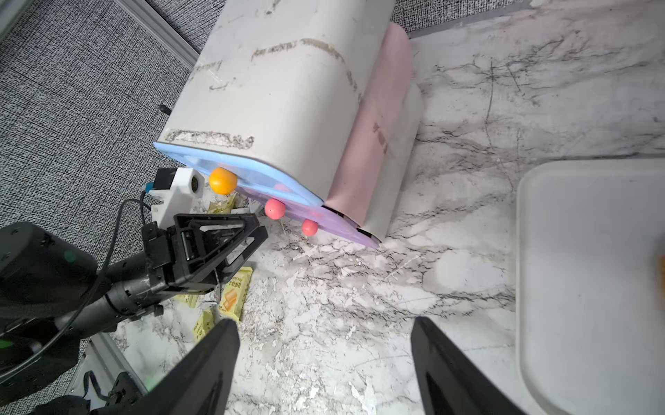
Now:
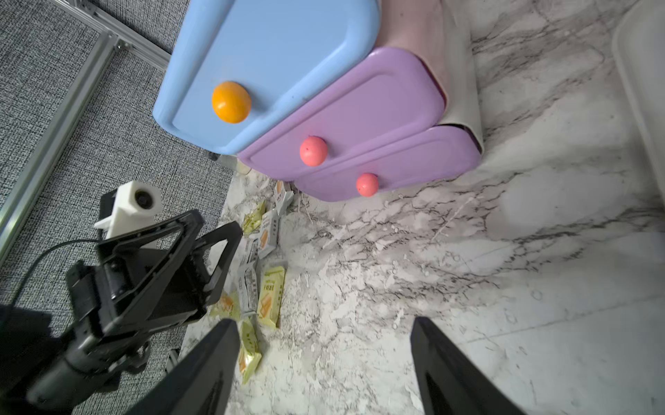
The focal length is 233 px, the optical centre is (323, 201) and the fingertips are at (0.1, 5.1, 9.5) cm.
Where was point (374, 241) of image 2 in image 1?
[341, 267]
